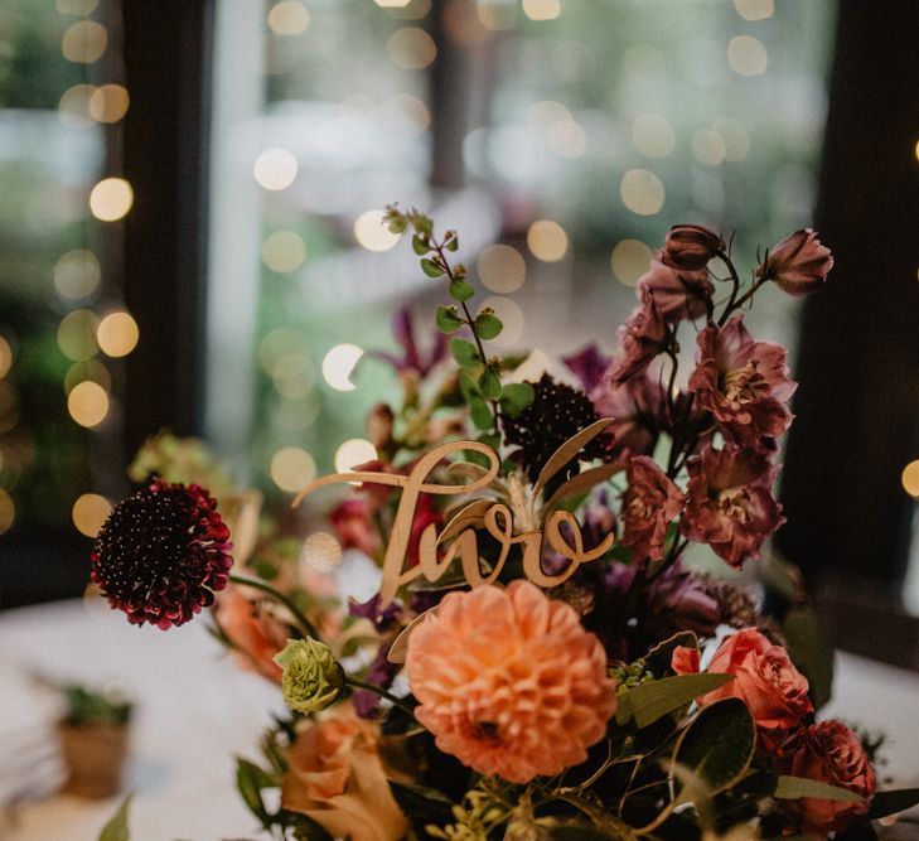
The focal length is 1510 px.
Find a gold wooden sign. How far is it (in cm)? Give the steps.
Pixel: (475, 520)
Edges: (294, 504), (612, 535)
Size in pixels = √((612 − 294)² + (535 − 504)²) = 320 px
True size ≈ 12.6 cm
Depth = focal length × true size ÷ size in pixels = 1510 × 12.6 ÷ 320 = 59.5 cm
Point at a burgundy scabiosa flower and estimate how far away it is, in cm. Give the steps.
Pixel: (163, 554)
Edges: (127, 619), (203, 488)
Size in pixels = √((203 − 127)² + (619 − 488)²) = 151 px
True size ≈ 5.8 cm
Depth = focal length × true size ÷ size in pixels = 1510 × 5.8 ÷ 151 = 58.0 cm
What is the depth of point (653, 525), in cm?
59.9
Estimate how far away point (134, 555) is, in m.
0.574
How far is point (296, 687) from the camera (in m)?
0.563
